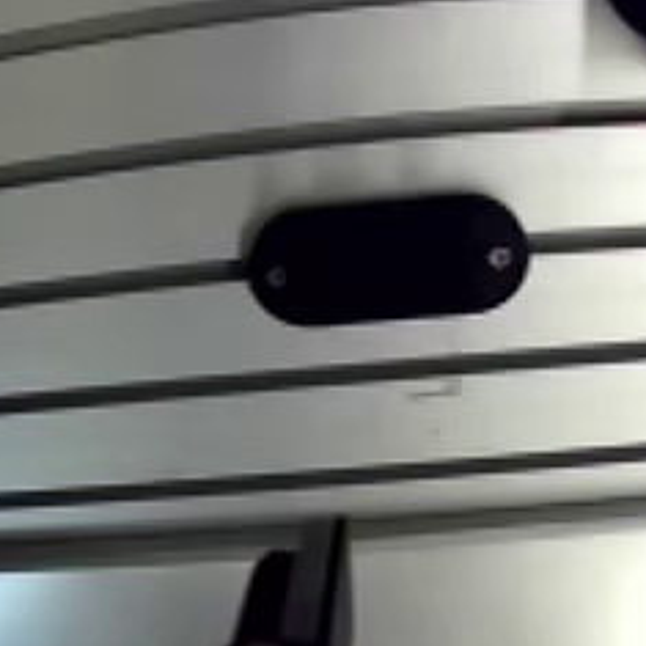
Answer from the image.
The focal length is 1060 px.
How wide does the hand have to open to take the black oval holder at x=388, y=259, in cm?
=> 4.5 centimeters
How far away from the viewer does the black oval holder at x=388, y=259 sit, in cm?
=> 38.2 centimeters
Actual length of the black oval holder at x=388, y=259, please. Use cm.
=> 10.5 centimeters
